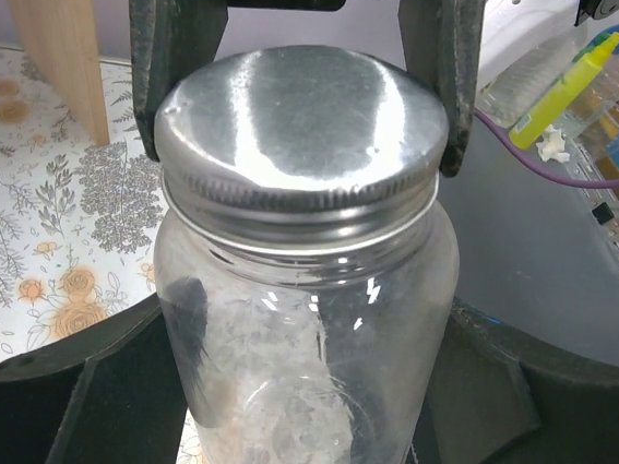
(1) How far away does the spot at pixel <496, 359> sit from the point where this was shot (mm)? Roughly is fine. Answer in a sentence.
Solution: The camera is 79 mm from the spot at pixel <496, 359>.
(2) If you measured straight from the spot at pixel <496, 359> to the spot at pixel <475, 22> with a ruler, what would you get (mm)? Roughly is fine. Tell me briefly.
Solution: roughly 62 mm
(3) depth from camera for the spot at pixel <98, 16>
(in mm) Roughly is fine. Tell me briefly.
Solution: Estimated at 579 mm.
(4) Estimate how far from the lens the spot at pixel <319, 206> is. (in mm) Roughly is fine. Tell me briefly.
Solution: 63 mm or so.
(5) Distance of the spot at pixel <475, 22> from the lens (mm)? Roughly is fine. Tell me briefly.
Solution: About 77 mm.
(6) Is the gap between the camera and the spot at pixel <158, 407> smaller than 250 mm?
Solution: yes
